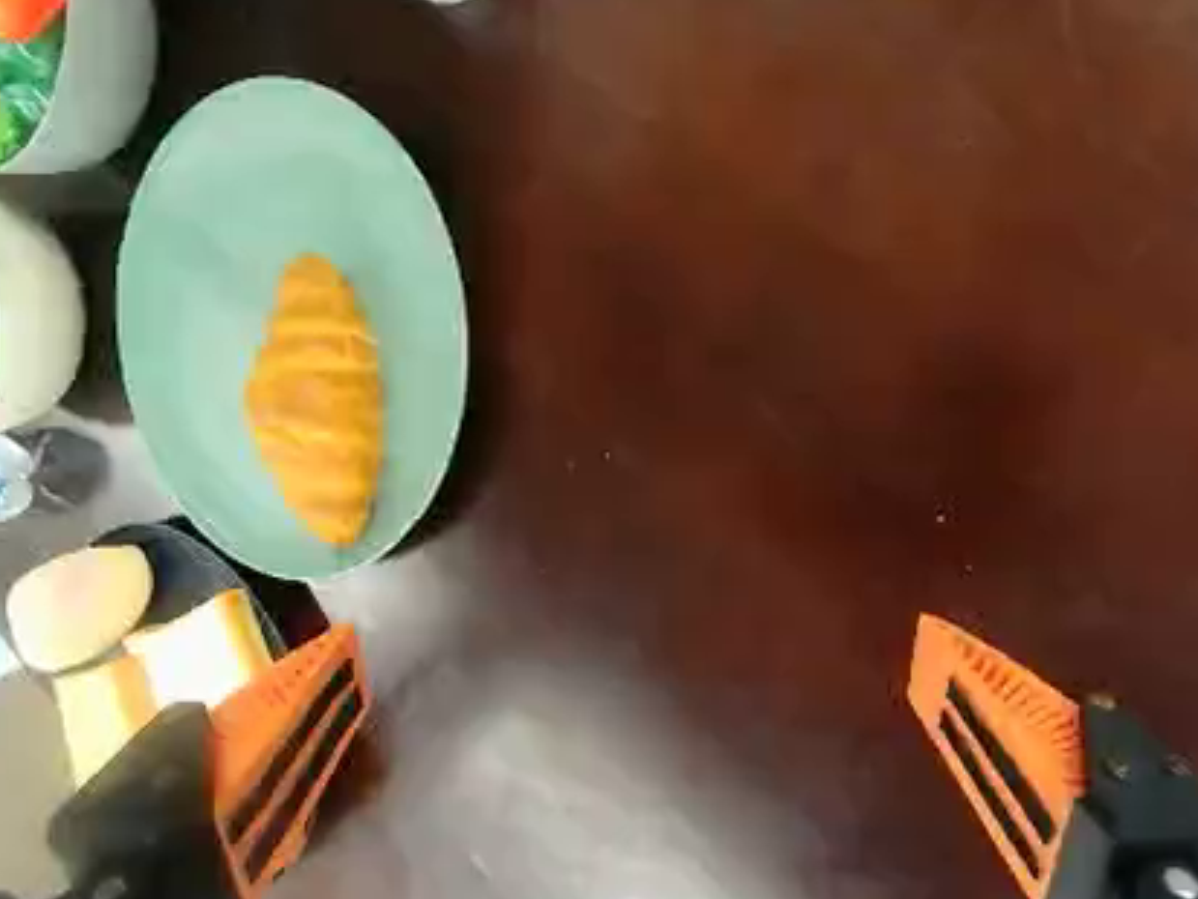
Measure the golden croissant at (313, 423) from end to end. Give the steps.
Real size ≈ 13.3 cm
Edges: (313, 256), (313, 532)
Apparent size = 532 - 256 = 276 px
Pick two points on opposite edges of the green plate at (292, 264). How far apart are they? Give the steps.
Real size ≈ 25.0 cm
Edges: (292, 79), (292, 578)
Apparent size = 578 - 79 = 499 px
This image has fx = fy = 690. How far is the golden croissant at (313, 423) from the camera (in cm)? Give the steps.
Depth = focal length * real size / apparent size = 690 * 13.3 / 276 = 33.2 cm
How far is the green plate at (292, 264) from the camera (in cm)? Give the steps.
Depth = focal length * real size / apparent size = 690 * 25.0 / 499 = 34.6 cm
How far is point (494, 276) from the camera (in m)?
0.318
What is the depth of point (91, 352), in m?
0.451
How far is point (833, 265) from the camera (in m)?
0.257
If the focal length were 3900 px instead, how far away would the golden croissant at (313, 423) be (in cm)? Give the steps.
Depth = focal length * real size / apparent size = 3900 * 13.3 / 276 = 187.9 cm
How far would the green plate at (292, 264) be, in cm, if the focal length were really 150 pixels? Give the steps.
Depth = focal length * real size / apparent size = 150 * 25.0 / 499 = 7.5 cm
